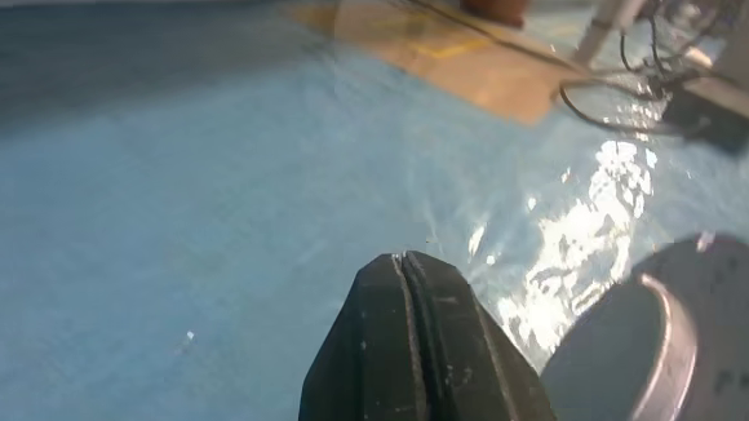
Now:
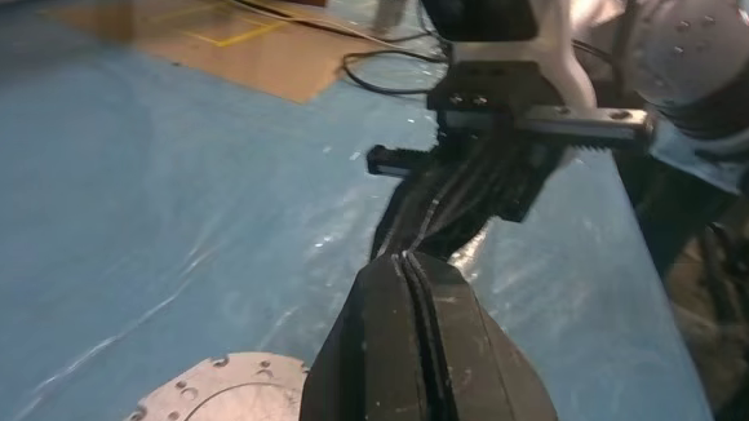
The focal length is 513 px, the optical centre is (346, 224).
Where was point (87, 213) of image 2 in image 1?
[354, 205]
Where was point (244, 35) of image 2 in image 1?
[454, 49]
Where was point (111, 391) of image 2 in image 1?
hidden
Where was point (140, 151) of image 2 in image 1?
[386, 151]
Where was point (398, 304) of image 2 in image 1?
on the gripper
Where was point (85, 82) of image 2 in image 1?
[324, 77]
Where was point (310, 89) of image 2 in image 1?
[529, 112]
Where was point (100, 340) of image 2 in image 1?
hidden
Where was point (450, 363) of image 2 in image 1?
on the gripper
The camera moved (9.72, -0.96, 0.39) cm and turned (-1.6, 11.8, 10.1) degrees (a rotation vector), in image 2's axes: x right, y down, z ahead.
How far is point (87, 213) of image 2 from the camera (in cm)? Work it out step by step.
In image 1: (354, 205)
Lens distortion: small
Corrected for the turn = (354, 205) rotated by (1.6, -11.8, -10.1) degrees = (243, 198)
Disparity in x = 243 − 87 = 156 px
Pixels from centre = 243 − 346 = -103 px
Depth = (focal length × move right − pixels from centre × move ahead) ÷ disparity = (513 × 9.72 − (-103) × 0.39) ÷ 156 = (4986.36 − (-40.17)) ÷ 156 = 5026.53 ÷ 156 = 32.2 cm
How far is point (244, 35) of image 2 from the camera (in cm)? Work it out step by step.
In image 1: (454, 49)
Lens distortion: small
Corrected for the turn = (454, 49) rotated by (1.6, -11.8, -10.1) degrees = (315, 29)
Disparity in x = 315 − 244 = 71 px
Pixels from centre = 315 − 346 = -31 px
Depth = (focal length × move right − pixels from centre × move ahead) ÷ disparity = (513 × 9.72 − (-31) × 0.39) ÷ 71 = (4986.36 − (-12.09)) ÷ 71 = 4998.45 ÷ 71 = 70.4 cm
